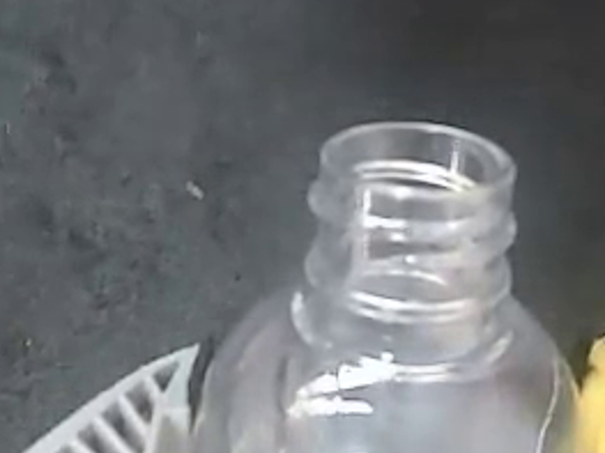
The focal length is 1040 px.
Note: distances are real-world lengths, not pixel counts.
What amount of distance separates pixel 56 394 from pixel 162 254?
0.035 meters

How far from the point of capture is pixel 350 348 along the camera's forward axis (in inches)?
4.45

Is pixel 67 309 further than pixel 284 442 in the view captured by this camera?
Yes

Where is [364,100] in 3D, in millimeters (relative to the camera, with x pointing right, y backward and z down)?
(10, -165, -20)

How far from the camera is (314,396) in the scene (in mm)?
113

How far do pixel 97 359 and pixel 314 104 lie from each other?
61 mm

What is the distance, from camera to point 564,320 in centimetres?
18.2

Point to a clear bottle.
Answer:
(383, 451)

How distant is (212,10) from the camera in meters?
0.160

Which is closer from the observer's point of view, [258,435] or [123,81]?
[258,435]

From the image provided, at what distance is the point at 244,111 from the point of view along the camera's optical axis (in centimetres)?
16.7

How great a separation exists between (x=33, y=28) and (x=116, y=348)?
0.058m

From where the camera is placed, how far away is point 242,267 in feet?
0.587

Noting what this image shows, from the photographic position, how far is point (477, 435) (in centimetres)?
11.0

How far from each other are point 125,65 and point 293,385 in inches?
2.77

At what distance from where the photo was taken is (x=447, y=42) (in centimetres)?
16.1

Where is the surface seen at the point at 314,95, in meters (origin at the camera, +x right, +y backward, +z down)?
(0.002, -0.165, -0.021)
